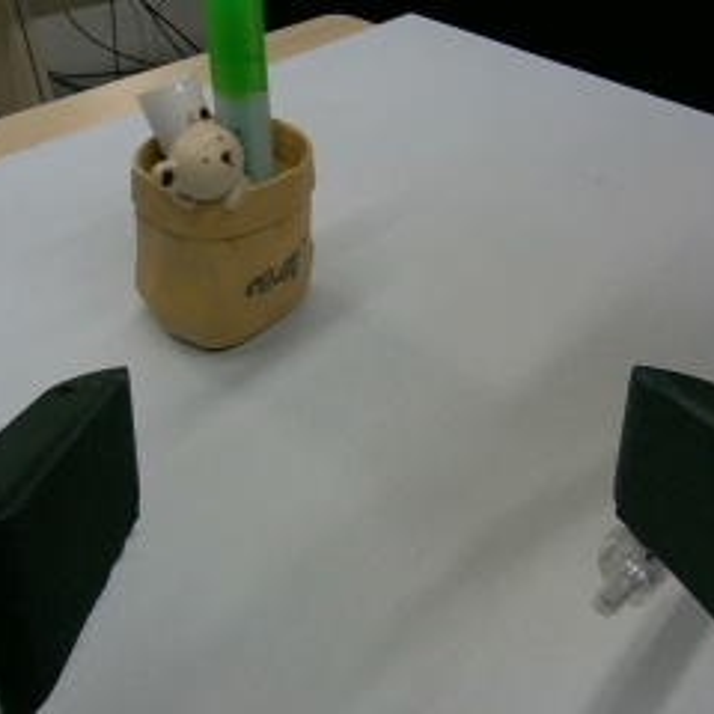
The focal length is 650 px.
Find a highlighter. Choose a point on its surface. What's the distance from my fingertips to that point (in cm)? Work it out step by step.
Where the fingertips would meet: pixel (381, 400), depth: about 11.4 cm
Highlighter: pixel (233, 84), depth: about 27.3 cm
Ahead = object depth - fingertip depth = 27.3 - 11.4 = 15.9 cm
Right of the fingertips: about -4.9 cm
Down from the fingertips: about -12.3 cm
Straight-line distance = sqrt(ahead^2 + right^2 + down^2) = sqrt(15.9^2 + (-4.9)^2 + (-12.3)^2) = 20.7 cm
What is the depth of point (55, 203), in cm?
37.6
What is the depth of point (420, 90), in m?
0.506
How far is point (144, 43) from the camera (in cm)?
205.6
